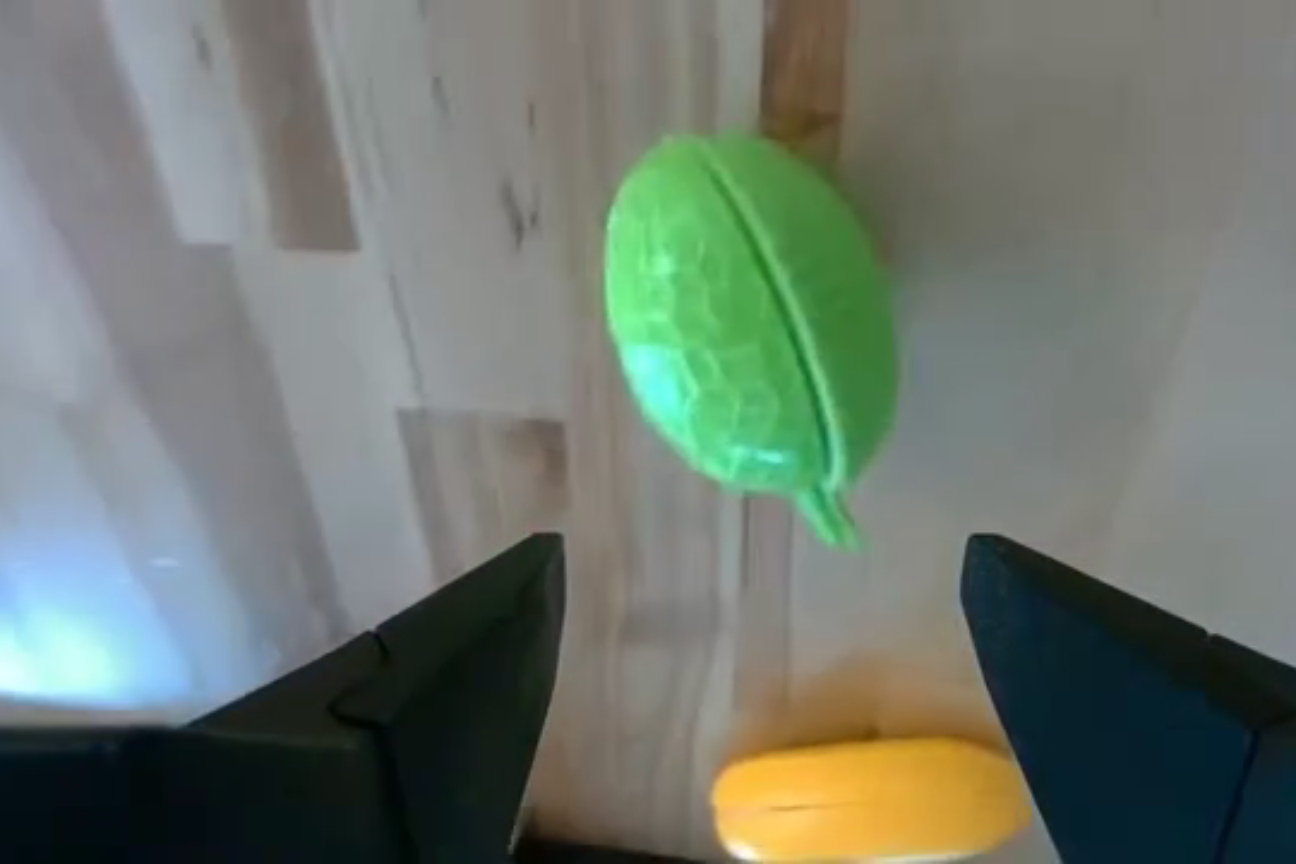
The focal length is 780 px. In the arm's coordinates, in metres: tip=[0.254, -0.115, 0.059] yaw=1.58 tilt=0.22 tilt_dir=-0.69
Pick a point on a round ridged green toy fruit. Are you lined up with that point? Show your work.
Round ridged green toy fruit: pixel (750, 342)
Spot straight below the gripper: (794, 475)
Error right in the picture ≈ -0.008 m
Error up in the picture ≈ 0.024 m
Picture right, in the arm's axes = (cos(yaw), sin(yaw)) = (cos(1.58), sin(1.58)) = (-0.009, 1.000)
Picture up, in the arm's axes = (-sin(yaw), cos(yaw)) = (-1.000, -0.009)
Move = error right × picture right + error up × picture up = -0.008 × (-0.009, 1.000) + 0.024 × (-1.000, -0.009) = (-0.024, -0.008) m
Target = tip + move = (0.254, -0.115) + (-0.024, -0.008) = (0.230, -0.123) m
Length of the move = √((-0.024)² + (-0.008)²) = 0.025 m
Lined up (within 0.02 m)? 0.025 ≥ 0.02, so no
